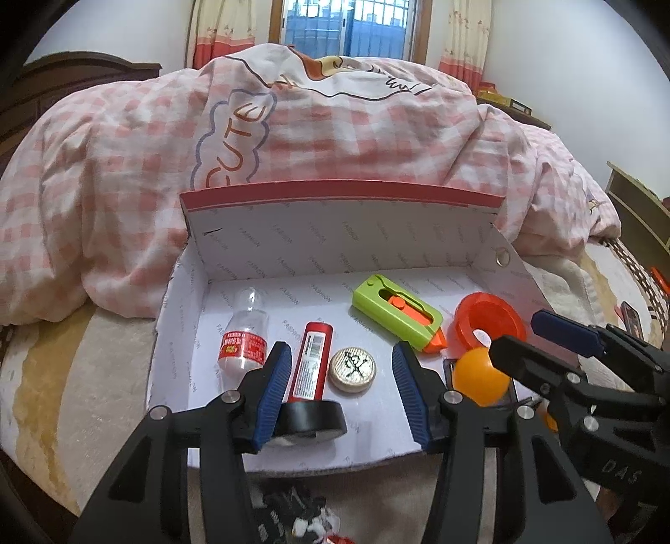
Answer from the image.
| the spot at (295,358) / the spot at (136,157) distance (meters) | 0.214 |
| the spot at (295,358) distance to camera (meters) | 0.169 |
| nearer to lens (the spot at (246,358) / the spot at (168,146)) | spot at (246,358) |
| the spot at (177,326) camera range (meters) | 0.144 |
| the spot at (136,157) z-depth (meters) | 0.147 |
